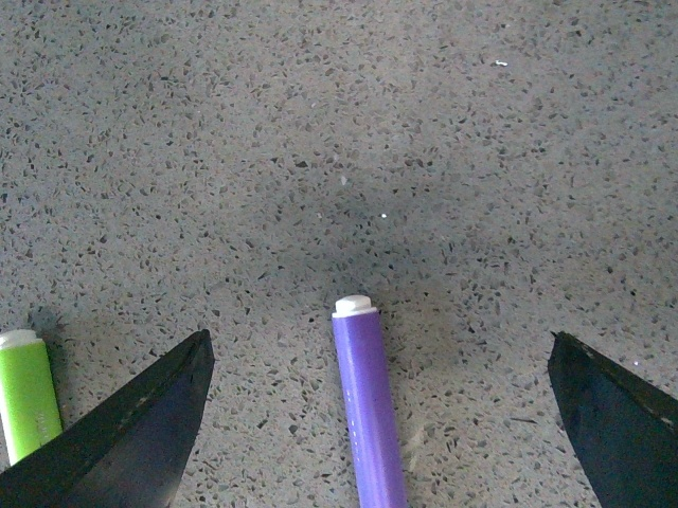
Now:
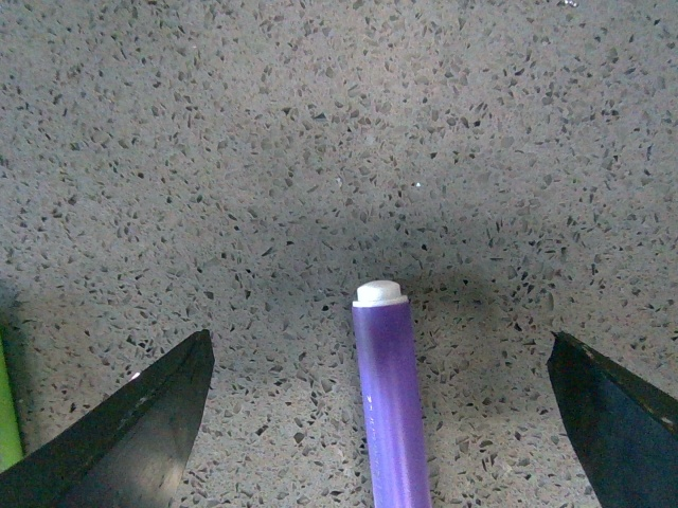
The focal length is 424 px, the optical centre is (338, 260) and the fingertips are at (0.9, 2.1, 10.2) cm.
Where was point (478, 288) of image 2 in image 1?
[436, 299]
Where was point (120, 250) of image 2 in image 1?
[142, 278]
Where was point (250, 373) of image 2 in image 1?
[251, 376]
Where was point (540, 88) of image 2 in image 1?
[480, 132]
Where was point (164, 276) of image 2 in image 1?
[179, 299]
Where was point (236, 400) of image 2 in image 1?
[240, 399]
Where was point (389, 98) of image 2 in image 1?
[357, 146]
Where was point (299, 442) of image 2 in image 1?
[293, 433]
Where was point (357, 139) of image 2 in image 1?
[332, 180]
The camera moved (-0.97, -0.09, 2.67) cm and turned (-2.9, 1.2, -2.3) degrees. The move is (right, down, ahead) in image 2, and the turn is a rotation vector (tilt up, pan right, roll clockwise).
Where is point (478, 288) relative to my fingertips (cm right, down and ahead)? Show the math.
In image 1: (436, 299)
Lens distortion: small
Without the rotation = (436, 299) rotated by (2.9, -1.2, 2.3) degrees = (425, 281)
Disparity in x = 425 - 478 = -53 px
Pixels from centre = 425 - 338 = 87 px
Depth = (focal length * move right - pixels from centre * move ahead) / disparity = (424 * (-0.97) - 87 * 2.67) / (-53) = (-411.28 - 232.29) / (-53) = -643.57 / (-53) = 12.1 cm
Right of the camera = (x - centre x) * depth / focal length = (478 - 338) * 12.1 / 424 = 4.0 cm
Down from the camera = (y - centre y) * depth / focal length = (288 - 260) * 12.1 / 424 = 0.8 cm
From the fingertips = (right, down, depth) - fingertips = (4.0, 0.8, 12.1) - (0.9, 2.1, 10.2) = (3.1, -1.3, 1.9) cm
Is that point where the fingertips would close? no
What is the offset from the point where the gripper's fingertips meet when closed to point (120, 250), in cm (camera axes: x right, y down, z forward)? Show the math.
In image 1: (142, 278)
Lens distortion: small
Without the rotation = (142, 278) rotated by (2.9, -1.2, 2.3) degrees = (131, 248)
Disparity in x = 131 - 120 = 11 px
Pixels from centre = 131 - 338 = -207 px
Depth = (focal length * move right - pixels from centre * move ahead) / disparity = (424 * (-0.97) - (-207) * 2.67) / 11 = (-411.28 - (-552.69)) / 11 = 141.41 / 11 = 12.9 cm
Right of the camera = (x - centre x) * depth / focal length = (120 - 338) * 12.9 / 424 = -6.6 cm
Down from the camera = (y - centre y) * depth / focal length = (250 - 260) * 12.9 / 424 = -0.3 cm
From the fingertips = (right, down, depth) - fingertips = (-6.6, -0.3, 12.9) - (0.9, 2.1, 10.2) = (-7.5, -2.4, 2.7) cm
Is that point where the fingertips would close? no
